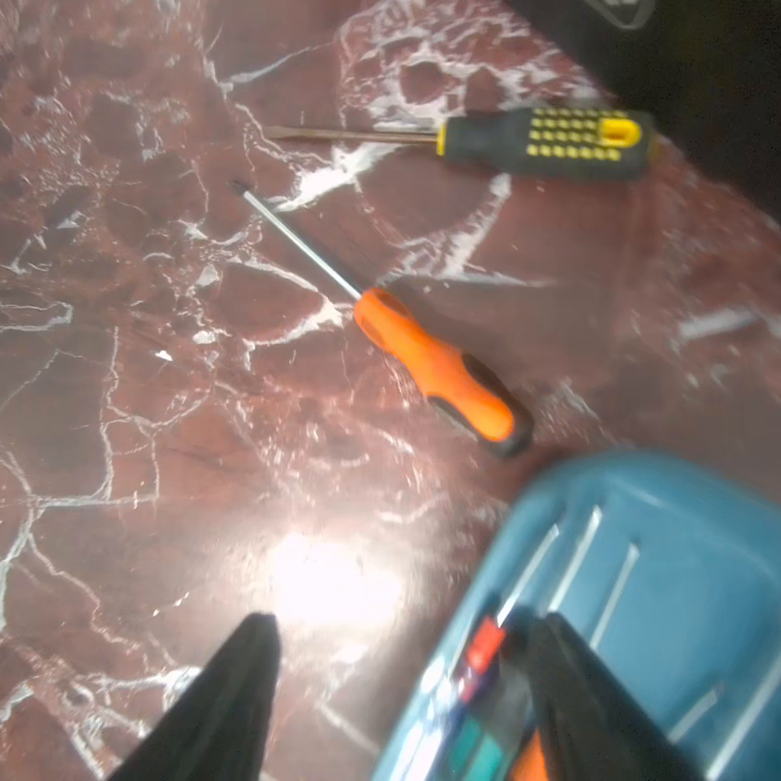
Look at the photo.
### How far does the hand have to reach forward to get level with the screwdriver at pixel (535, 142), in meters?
Something like 0.156 meters.

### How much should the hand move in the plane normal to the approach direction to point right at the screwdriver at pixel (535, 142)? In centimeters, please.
Move the gripper 5.7 centimeters right and 9.1 centimeters up.

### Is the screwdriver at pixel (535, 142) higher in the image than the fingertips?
Yes.

